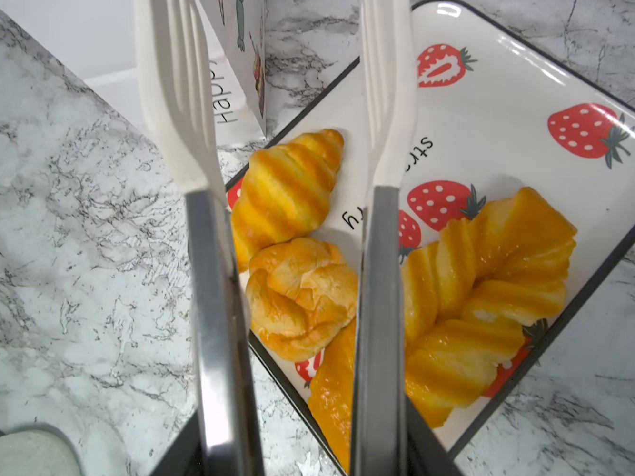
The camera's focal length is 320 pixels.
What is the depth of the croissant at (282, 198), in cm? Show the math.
Physical size ≈ 7.4 cm
Endpoints: (241, 188), (328, 210)
Apparent size = √((328 - 241)² + (210 - 188)²) = 90 px
Depth = focal length · physical size / apparent size = 320 · 7.4 / 90 = 26.3 cm
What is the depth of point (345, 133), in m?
0.31
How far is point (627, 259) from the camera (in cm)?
25.0
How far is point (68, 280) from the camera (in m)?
0.32
